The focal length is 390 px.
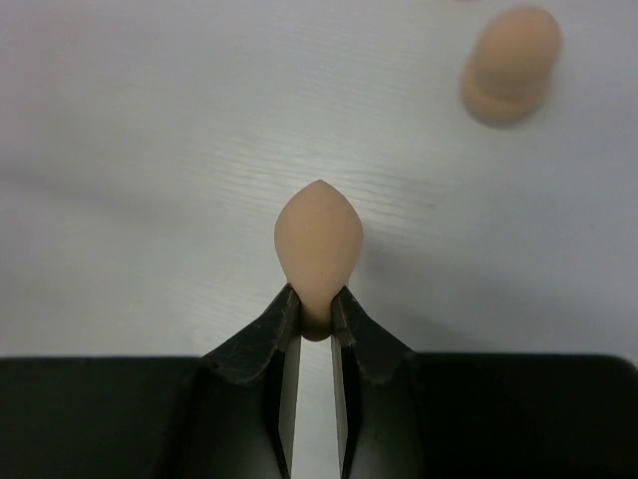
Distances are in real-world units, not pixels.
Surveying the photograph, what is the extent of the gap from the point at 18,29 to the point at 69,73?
0.160ft

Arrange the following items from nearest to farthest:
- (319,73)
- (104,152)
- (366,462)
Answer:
(366,462), (319,73), (104,152)

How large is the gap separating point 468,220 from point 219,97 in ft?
0.493

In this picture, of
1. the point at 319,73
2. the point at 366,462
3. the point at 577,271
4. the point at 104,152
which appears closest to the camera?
the point at 366,462

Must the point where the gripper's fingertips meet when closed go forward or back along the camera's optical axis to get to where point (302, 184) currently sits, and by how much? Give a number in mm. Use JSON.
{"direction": "forward", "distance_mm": 62}

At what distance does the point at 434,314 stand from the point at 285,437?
0.410 ft

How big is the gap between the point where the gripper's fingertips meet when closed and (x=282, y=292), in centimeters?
2.0

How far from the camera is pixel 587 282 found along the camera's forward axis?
18.5cm

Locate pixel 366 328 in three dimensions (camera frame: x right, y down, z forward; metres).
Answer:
(0.013, 0.022, 0.097)

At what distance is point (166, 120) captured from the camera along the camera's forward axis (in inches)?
8.95

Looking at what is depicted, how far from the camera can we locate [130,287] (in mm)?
231

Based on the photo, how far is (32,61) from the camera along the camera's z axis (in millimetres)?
246

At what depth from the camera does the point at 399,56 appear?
0.202m

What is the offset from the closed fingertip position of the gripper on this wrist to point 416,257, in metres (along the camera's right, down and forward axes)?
(0.051, -0.011, 0.051)

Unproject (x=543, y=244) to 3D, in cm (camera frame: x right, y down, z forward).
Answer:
(11.0, 0.3, 18.8)

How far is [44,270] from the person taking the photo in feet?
0.797

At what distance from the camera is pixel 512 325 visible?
0.626 ft

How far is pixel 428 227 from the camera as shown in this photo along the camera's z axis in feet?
0.653

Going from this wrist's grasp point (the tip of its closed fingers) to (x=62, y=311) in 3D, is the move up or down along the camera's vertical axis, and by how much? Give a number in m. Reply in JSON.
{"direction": "down", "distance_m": 0.025}

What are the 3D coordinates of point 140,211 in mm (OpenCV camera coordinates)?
(-103, -16, 230)

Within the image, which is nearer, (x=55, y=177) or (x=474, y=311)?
(x=474, y=311)

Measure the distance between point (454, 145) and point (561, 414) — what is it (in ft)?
0.604

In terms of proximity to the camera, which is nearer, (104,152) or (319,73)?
(319,73)

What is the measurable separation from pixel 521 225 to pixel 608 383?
0.581 ft

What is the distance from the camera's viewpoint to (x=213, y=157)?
22.2 cm

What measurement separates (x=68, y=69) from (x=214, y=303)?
173mm

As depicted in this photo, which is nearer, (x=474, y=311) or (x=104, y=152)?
(x=474, y=311)
